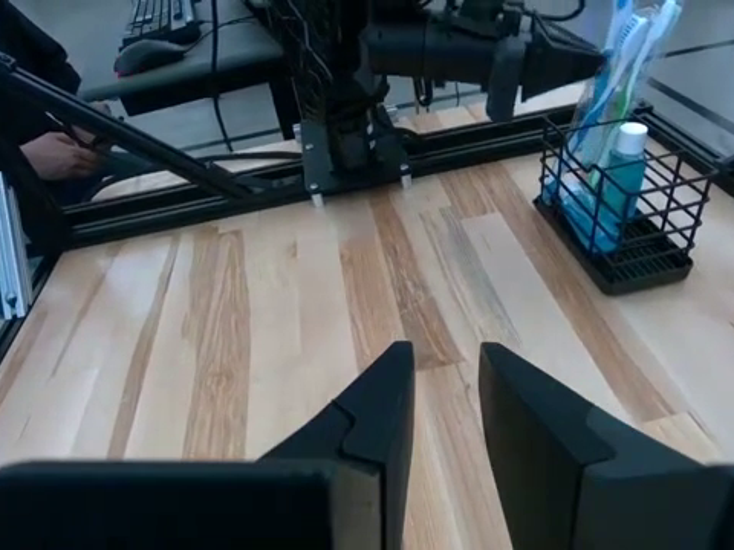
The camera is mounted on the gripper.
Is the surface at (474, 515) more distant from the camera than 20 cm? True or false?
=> True
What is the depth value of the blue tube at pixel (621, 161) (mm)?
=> Approx. 415 mm
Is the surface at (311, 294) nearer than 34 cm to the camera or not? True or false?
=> False
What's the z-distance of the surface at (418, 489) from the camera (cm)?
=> Approx. 31.0 cm
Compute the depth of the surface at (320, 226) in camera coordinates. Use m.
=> Approx. 0.557 m
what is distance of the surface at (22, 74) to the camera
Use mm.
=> Approx. 486 mm
